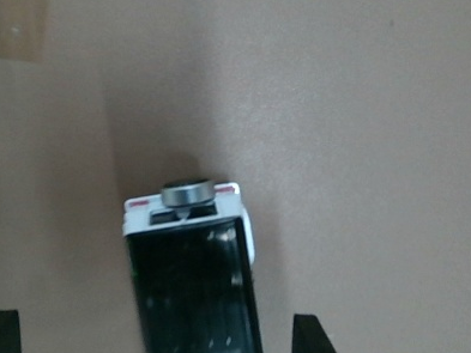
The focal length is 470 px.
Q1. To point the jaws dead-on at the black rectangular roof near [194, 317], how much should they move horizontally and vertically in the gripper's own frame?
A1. 0.5 inches right and 0.1 inches up to line up with the black rectangular roof near [194, 317].

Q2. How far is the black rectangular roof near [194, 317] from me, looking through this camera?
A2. Depth: 6.5 inches.

